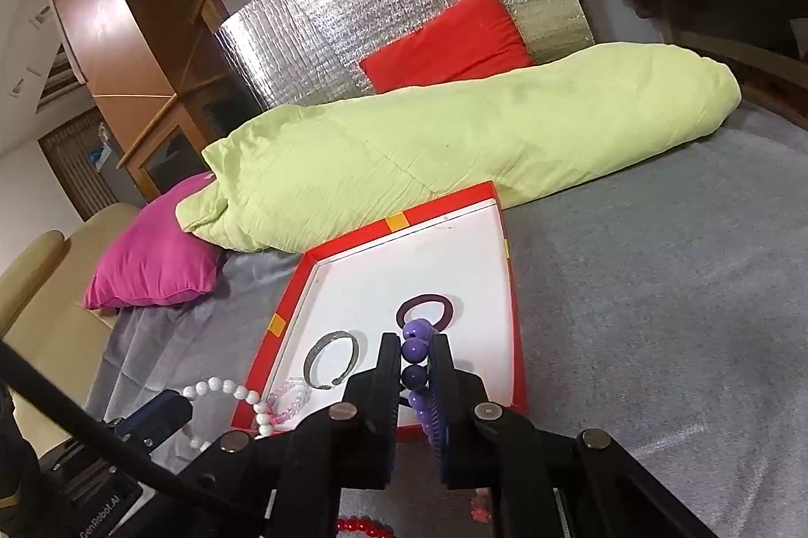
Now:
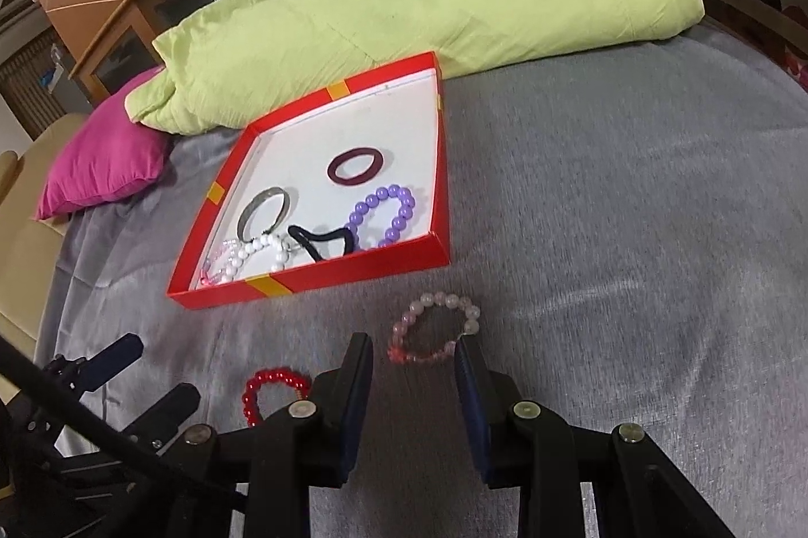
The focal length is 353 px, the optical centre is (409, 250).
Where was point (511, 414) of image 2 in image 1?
on the gripper
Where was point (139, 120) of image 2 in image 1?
[191, 231]
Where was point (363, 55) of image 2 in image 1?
[421, 186]
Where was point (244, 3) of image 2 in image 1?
[292, 117]
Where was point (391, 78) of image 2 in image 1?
[450, 210]
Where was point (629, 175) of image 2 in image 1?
[693, 311]
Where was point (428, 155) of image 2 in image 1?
[498, 305]
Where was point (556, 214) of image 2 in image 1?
[627, 365]
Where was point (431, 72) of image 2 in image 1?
[489, 203]
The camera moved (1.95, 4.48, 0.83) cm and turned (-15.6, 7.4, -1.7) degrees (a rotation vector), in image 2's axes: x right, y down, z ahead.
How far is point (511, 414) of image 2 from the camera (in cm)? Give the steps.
Same point in image 1: it moves with the camera, so can't triangulate
Estimated depth ≈ 7.8 cm
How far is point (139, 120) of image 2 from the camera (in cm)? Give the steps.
Same point in image 1: (191, 231)
Lens distortion: too large to triangulate
Estimated depth ≈ 46.2 cm
